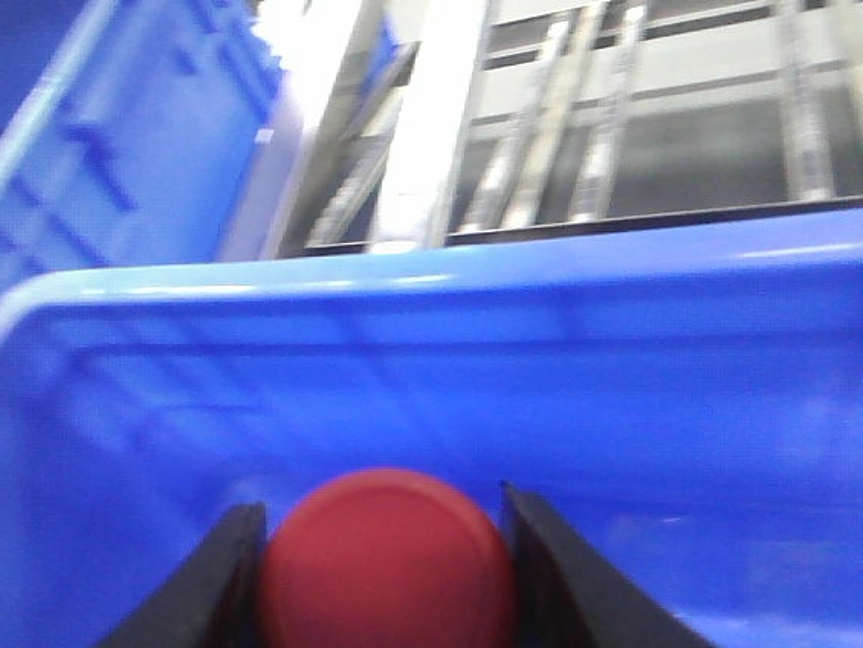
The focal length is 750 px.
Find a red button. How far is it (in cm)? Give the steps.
Location: (390, 599)
Edge pixels: (258, 601), (515, 601)
Size in the image = 515 - 258 = 257 px
Physical size ≈ 3.5 cm
Depth = focal length × physical size / size in the image = 750 × 3.5 / 257 = 10.2 cm
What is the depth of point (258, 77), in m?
0.535
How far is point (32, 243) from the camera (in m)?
0.360
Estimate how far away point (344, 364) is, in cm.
26.0
